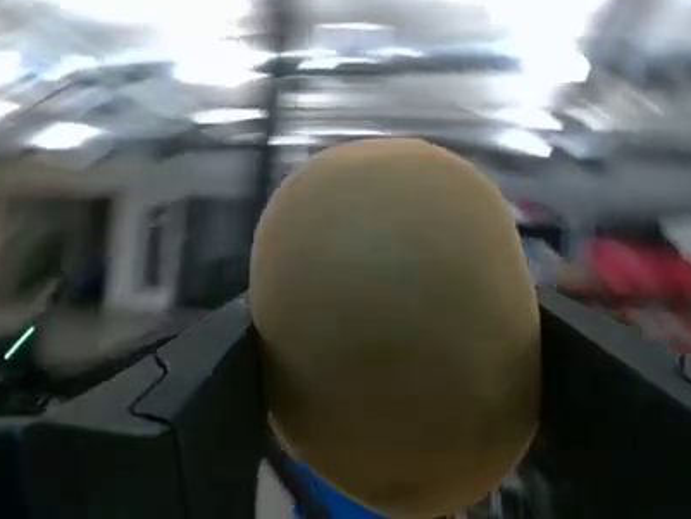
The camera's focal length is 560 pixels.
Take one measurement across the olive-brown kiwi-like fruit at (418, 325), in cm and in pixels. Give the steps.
Real span ~ 4.2 cm
Edges: (263, 352), (538, 305)
Span in pixels = sqrt((538 - 263)**2 + (352 - 305)**2) = 279 px
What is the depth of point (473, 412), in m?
0.08
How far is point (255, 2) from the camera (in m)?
3.43
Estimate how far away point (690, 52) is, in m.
3.29
